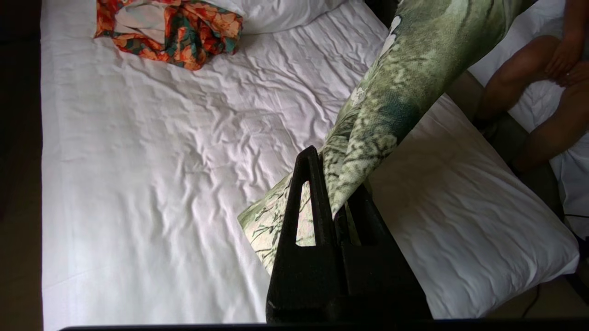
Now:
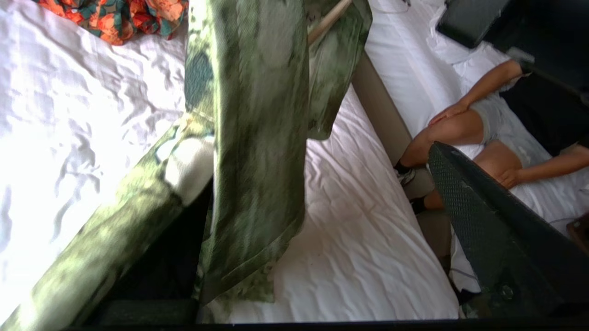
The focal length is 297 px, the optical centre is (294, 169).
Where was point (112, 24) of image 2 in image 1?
[190, 54]
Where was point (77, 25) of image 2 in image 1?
[166, 63]
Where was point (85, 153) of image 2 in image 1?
[194, 156]
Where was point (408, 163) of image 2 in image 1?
[487, 114]
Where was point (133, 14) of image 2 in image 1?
[204, 41]
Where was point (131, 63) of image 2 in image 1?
[210, 81]
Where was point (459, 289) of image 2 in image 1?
[581, 236]
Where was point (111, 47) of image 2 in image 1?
[193, 72]
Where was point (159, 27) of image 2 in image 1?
[224, 45]
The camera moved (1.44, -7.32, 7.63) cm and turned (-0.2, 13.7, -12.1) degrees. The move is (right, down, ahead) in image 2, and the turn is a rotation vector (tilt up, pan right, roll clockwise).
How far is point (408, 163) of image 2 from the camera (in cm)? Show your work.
In image 1: (487, 114)
Lens distortion: small
Corrected for the turn = (487, 114) rotated by (0.2, -13.7, 12.1) degrees = (405, 149)
Shift in y = 149 − 163 = -14 px
Pixels from centre = 149 − 169 = -20 px
Depth = (focal length × move down − pixels from centre × move ahead) ÷ shift = (297 × (-7.32) − (-20) × 7.63) ÷ (-14) = (-2174.04 − (-152.6)) ÷ (-14) = -2021.44 ÷ (-14) = 144.4 cm
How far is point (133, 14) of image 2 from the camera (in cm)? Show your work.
In image 1: (204, 41)
Lens distortion: small
Corrected for the turn = (204, 41) rotated by (0.2, -13.7, 12.1) degrees = (153, 2)
Shift in x = 153 − 133 = 20 px
Pixels from centre = 153 − 294 = -141 px
Depth = (focal length × move right − pixels from centre × move ahead) ÷ shift = (297 × 1.44 − (-141) × 7.63) ÷ 20 = (427.68 − (-1075.83)) ÷ 20 = 1503.51 ÷ 20 = 75.2 cm
